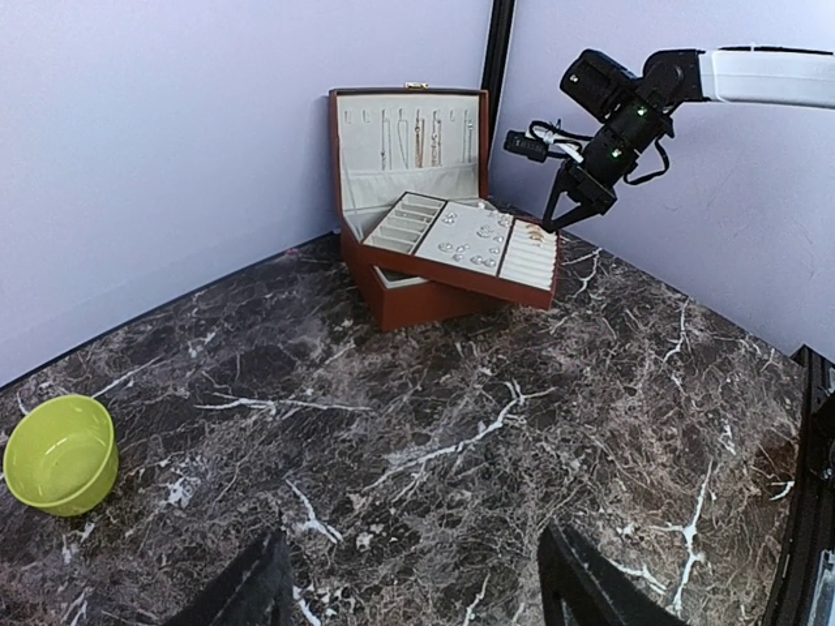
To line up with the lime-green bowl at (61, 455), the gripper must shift left.
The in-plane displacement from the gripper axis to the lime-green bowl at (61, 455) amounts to 31.7 centimeters to the left and 15.6 centimeters down.
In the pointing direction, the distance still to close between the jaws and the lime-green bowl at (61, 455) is 16.6 centimeters.
